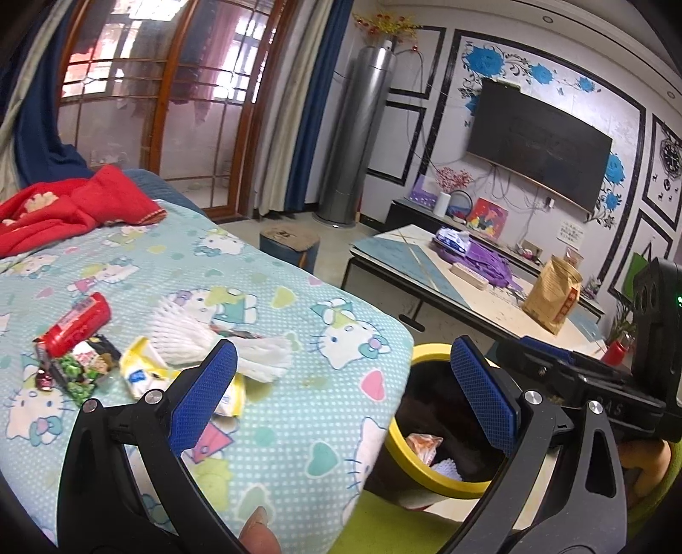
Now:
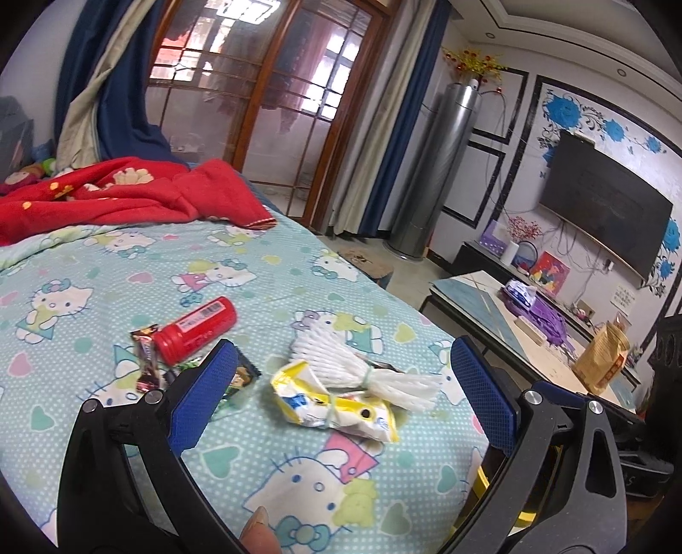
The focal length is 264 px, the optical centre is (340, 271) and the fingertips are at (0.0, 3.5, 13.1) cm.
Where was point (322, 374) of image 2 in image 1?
[171, 350]
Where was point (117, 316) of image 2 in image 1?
[24, 330]
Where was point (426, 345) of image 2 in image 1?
[307, 306]
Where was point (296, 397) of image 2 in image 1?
[135, 373]
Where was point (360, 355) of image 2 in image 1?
[222, 326]
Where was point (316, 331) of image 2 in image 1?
[164, 308]
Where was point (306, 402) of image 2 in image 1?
[145, 377]
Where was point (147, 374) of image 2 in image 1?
[41, 373]
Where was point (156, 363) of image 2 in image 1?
[47, 362]
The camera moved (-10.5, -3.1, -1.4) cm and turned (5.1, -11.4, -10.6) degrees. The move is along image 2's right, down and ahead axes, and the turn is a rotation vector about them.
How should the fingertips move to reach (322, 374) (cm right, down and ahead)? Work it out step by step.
In image 1: (171, 350)
Lens distortion: too large to triangulate
Depth ≈ 22.2 cm
Right of the camera ≈ -1.6 cm
Down from the camera ≈ 9.2 cm
Offset = (right, down, depth) - fingertips = (-1.6, 9.2, 22.2) - (0.0, 3.5, 13.1) = (-1.6, 5.7, 9.1) cm
Between the fingers? no
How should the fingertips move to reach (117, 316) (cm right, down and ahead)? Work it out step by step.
In image 1: (24, 330)
Lens distortion: too large to triangulate
Depth ≈ 19.7 cm
Right of the camera ≈ -23.4 cm
Down from the camera ≈ 4.7 cm
Offset = (right, down, depth) - fingertips = (-23.4, 4.7, 19.7) - (0.0, 3.5, 13.1) = (-23.4, 1.2, 6.6) cm
Between the fingers? no
